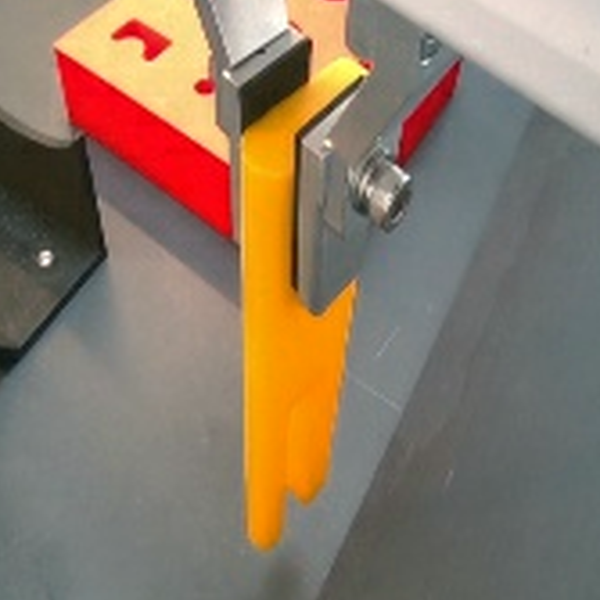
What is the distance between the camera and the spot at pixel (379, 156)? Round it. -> 5 inches
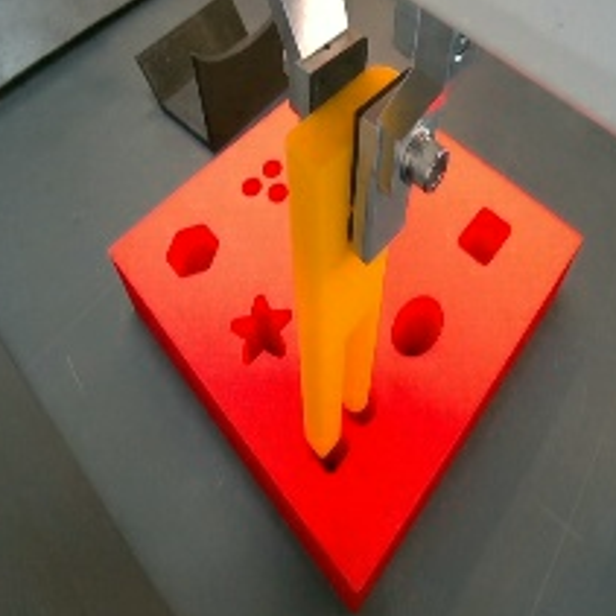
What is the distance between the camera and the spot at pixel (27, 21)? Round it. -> 19 inches
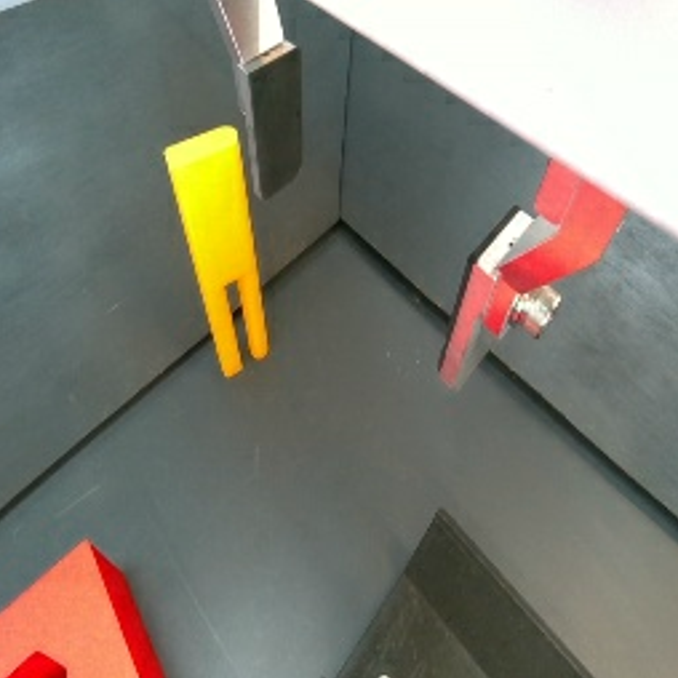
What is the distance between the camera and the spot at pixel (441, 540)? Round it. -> 10 inches
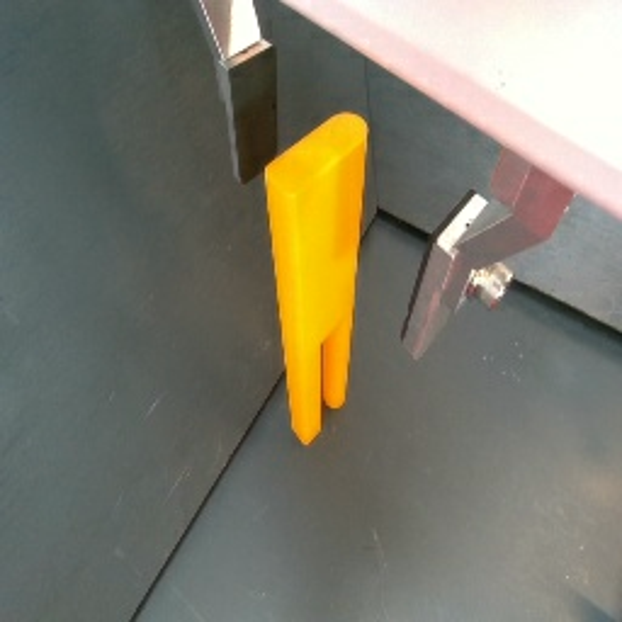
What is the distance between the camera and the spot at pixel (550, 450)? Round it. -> 9 inches
